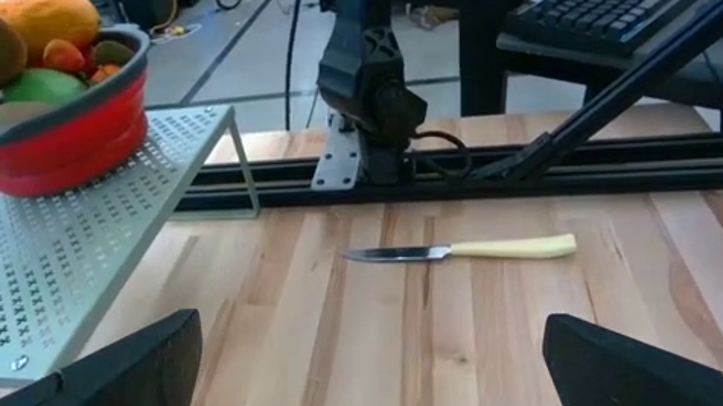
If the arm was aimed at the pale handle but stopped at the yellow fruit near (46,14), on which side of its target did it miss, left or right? Left
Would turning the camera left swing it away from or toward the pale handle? Away from
